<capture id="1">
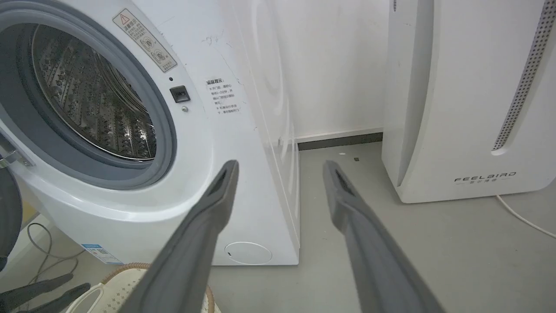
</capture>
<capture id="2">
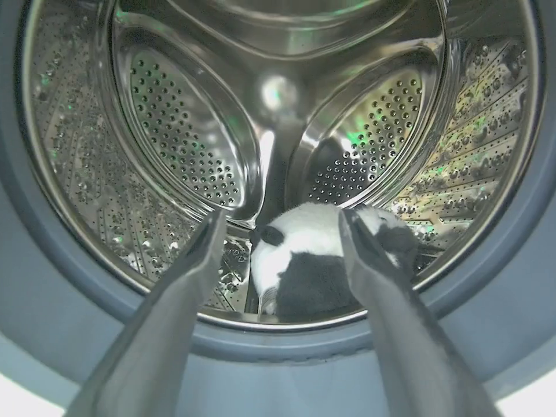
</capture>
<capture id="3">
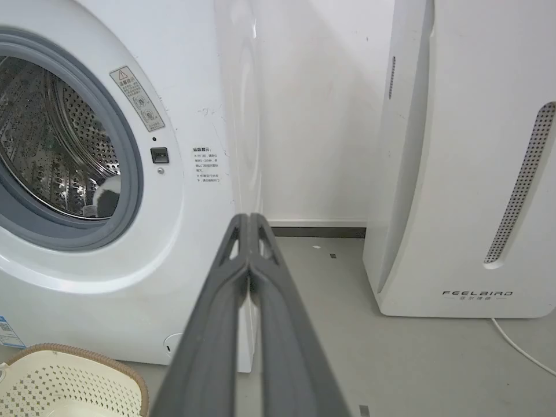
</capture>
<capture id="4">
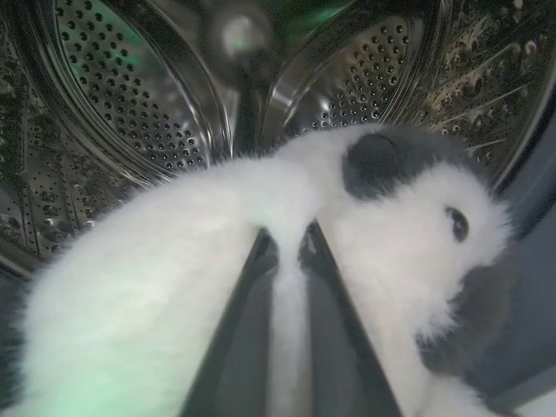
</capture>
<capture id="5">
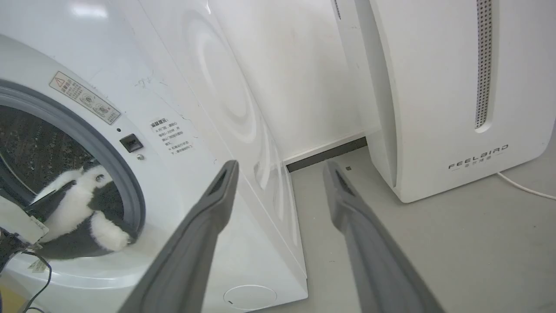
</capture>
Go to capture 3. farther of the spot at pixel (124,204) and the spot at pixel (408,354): spot at pixel (408,354)
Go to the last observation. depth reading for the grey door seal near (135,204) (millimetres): 336
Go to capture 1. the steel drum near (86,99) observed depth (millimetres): 503
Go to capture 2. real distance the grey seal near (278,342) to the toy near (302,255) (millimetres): 86
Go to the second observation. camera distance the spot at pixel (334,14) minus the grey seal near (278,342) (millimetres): 152
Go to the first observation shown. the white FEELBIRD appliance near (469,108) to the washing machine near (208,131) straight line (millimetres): 488
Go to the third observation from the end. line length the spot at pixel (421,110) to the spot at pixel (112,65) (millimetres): 471
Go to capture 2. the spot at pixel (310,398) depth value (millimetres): 190
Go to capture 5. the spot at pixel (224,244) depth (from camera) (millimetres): 361
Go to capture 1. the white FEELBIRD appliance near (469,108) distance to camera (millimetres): 403
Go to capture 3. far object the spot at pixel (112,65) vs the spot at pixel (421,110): spot at pixel (421,110)
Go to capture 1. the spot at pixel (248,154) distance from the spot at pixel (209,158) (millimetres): 75
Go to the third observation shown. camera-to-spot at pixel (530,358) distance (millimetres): 626
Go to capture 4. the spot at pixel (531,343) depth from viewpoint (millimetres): 108
